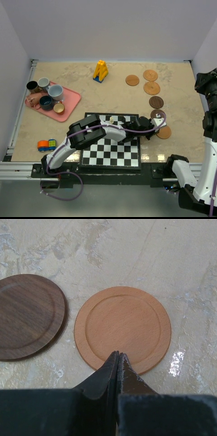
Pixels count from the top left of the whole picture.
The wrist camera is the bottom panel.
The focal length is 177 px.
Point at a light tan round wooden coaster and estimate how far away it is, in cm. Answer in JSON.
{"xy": [122, 327], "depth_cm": 16.4}
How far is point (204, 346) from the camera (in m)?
0.168
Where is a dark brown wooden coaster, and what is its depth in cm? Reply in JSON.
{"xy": [22, 322], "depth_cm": 16.2}
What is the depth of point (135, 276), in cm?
19.3
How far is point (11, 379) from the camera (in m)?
0.150
